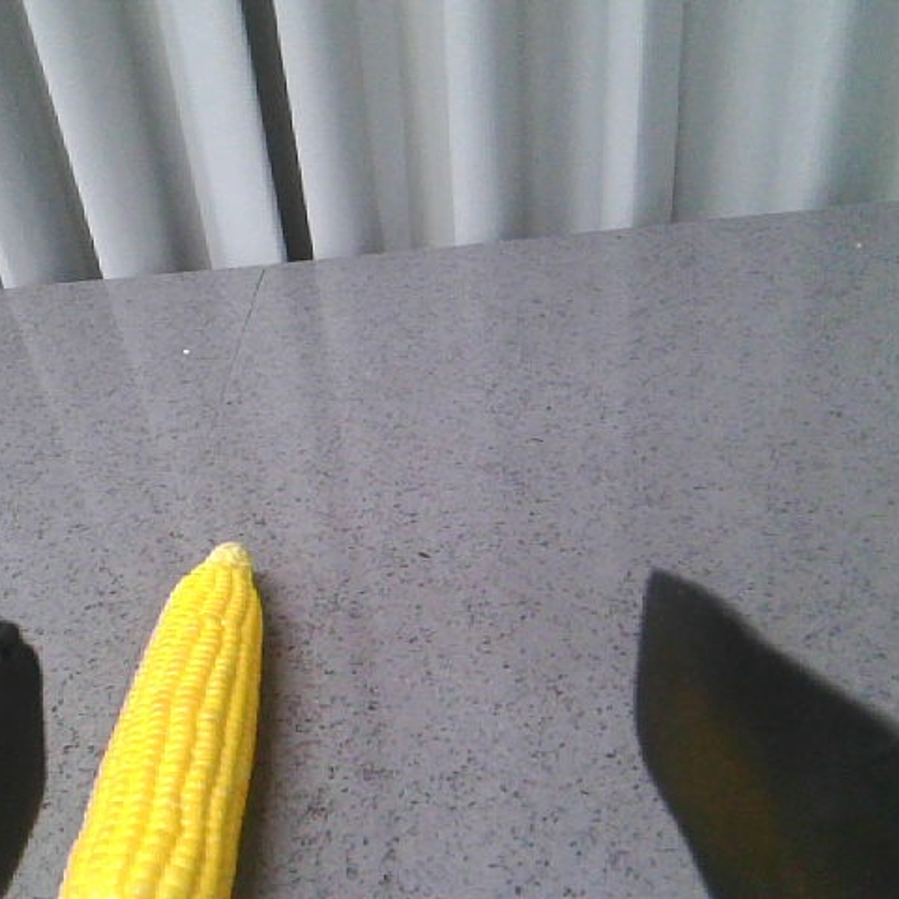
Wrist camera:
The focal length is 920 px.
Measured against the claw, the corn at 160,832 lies left.
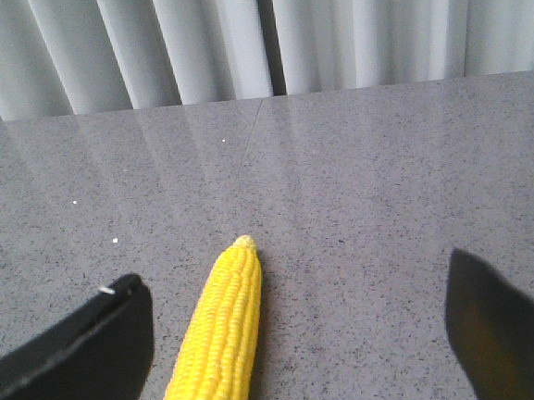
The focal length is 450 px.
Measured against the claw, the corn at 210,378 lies left.
